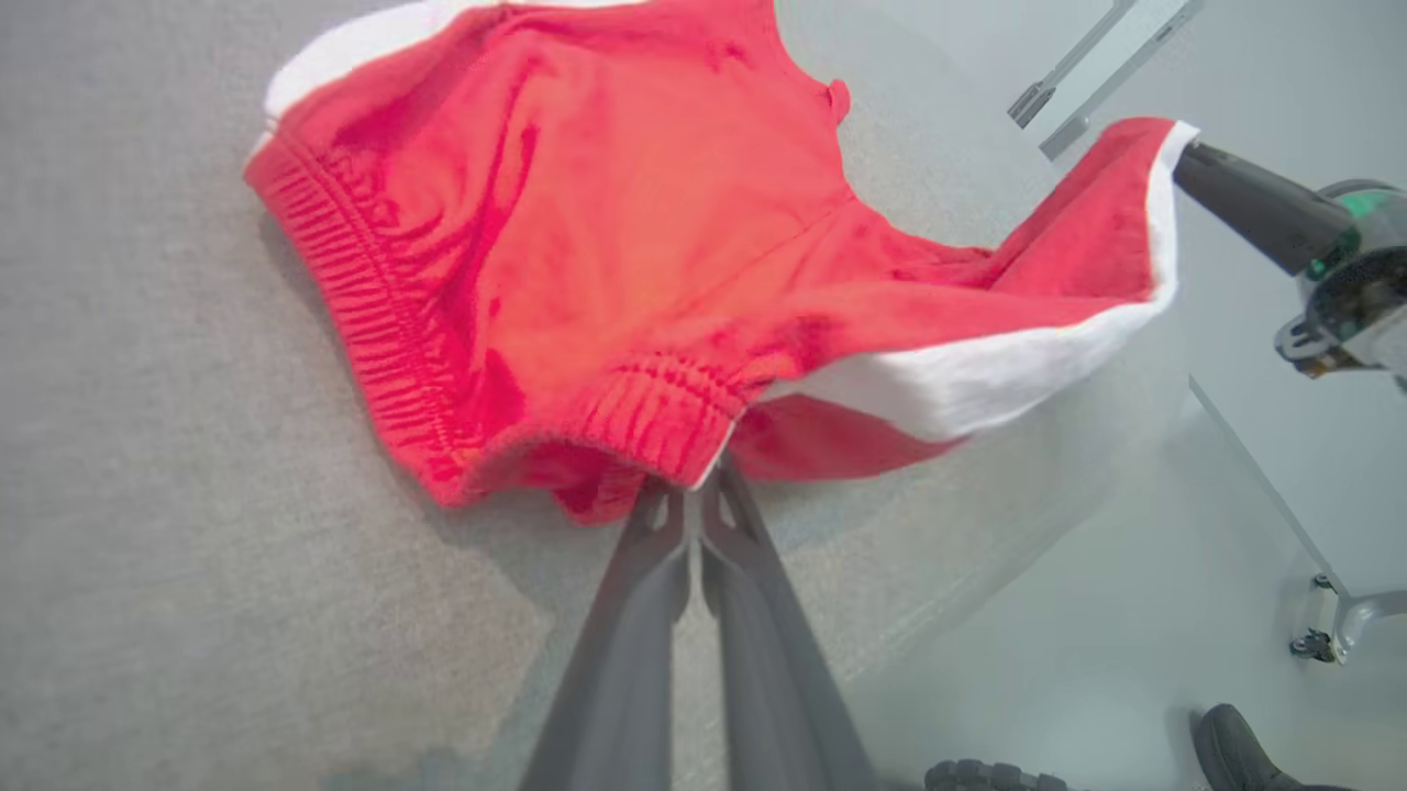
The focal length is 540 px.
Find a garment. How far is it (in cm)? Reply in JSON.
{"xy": [628, 294], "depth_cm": 19.0}
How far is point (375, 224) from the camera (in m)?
0.149
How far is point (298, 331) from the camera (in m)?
0.145
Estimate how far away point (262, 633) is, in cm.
12.1
